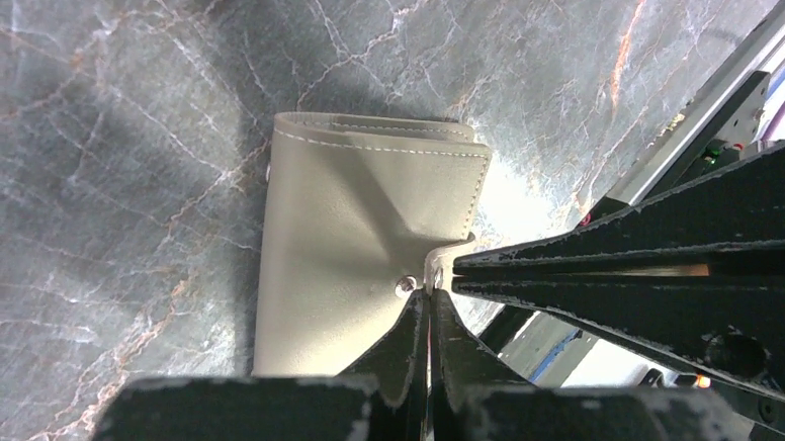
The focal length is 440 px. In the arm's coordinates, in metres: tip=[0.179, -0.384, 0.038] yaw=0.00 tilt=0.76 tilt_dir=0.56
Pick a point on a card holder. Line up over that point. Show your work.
Card holder: at (376, 177)
Spot straight below the gripper: (379, 261)
Offset right in the image ≈ -0.013 m
Offset up in the image ≈ 0.044 m
Image right, in the arm's axes = (cos(yaw), sin(yaw)) = (cos(0.00), sin(0.00)) = (1.000, 0.000)
Image up, in the arm's axes = (-sin(yaw), cos(yaw)) = (0.000, 1.000)
Move = offset right × image right + offset up × image up = -0.013 × (1.000, 0.000) + 0.044 × (0.000, 1.000) = (-0.013, 0.044) m
Goal = tip + move = (0.179, -0.384) + (-0.013, 0.044) = (0.166, -0.340) m
Distance to move = √((-0.013)² + 0.044²) = 0.046 m
Lined up to begin with (within 0.02 m)? 0.046 ≥ 0.02, so no
